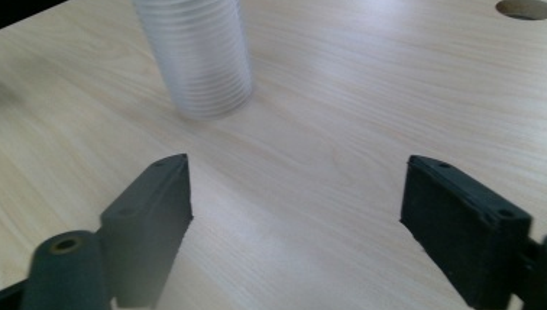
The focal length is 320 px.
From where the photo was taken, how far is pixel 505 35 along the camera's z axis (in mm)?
282

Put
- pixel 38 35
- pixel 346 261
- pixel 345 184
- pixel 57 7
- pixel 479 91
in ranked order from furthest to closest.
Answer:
pixel 57 7
pixel 38 35
pixel 479 91
pixel 345 184
pixel 346 261

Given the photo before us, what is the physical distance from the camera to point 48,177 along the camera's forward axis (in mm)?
223

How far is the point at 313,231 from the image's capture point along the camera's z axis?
17.5cm

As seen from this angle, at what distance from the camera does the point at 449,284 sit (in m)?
0.149

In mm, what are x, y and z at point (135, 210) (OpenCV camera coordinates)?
(-30, 12, 67)

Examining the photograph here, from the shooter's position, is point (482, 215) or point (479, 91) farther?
point (479, 91)

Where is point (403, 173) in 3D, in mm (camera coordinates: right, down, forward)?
(80, 11, 194)

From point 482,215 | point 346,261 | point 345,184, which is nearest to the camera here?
point 482,215

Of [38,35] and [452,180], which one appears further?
[38,35]

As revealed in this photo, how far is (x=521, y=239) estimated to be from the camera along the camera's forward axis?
0.221ft

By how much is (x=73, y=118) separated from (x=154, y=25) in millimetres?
130

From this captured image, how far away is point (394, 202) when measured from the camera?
18.2 centimetres

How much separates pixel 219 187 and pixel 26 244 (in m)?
0.122

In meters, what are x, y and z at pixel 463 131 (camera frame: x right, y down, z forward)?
(0.128, -0.016, 0.212)

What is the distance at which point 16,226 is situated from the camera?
19.7 centimetres

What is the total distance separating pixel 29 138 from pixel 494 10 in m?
0.445

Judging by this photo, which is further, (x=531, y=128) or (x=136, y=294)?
(x=531, y=128)

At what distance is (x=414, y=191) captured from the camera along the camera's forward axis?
0.311 feet

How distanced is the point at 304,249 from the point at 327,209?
0.094 feet

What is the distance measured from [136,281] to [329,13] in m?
0.345

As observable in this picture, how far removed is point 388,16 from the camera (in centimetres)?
32.8

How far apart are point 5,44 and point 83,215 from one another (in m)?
0.334
